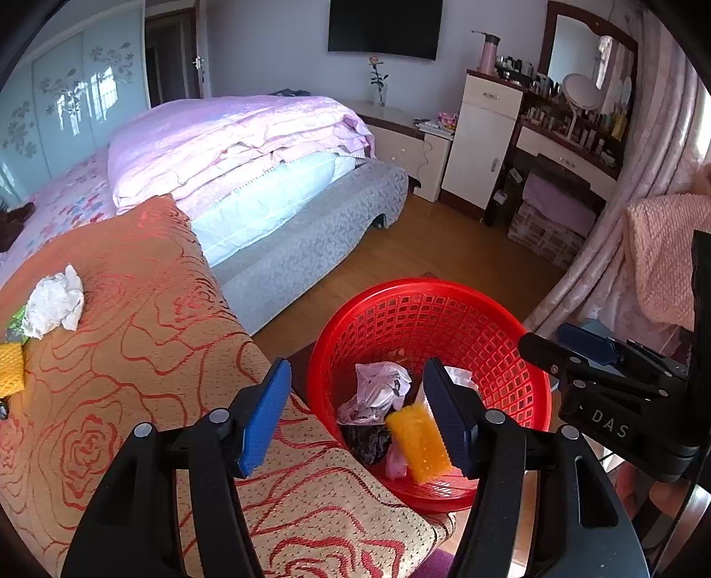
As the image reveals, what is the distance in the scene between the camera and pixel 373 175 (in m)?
0.975

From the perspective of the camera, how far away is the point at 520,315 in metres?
0.939

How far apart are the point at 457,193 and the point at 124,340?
1523mm

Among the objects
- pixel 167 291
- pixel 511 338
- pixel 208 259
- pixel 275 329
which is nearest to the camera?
pixel 167 291

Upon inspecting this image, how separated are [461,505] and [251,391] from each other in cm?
15.5

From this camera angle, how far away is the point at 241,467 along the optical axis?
6.0cm

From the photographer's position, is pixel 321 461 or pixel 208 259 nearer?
pixel 321 461

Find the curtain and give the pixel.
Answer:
(609,231)

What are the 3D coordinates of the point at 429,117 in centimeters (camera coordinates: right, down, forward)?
(48.1, -116.8, 146.9)

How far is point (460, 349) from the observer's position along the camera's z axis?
291mm

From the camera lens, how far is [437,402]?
0.096m

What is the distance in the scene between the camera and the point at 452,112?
135.3 centimetres

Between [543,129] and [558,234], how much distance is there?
1.800 ft

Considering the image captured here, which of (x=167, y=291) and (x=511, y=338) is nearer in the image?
(x=167, y=291)

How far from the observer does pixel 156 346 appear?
14.1 cm

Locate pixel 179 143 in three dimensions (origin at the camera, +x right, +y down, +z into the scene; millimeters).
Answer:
(-429, -371, 490)

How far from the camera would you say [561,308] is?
672 mm

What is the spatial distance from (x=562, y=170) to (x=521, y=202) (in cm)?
32.8
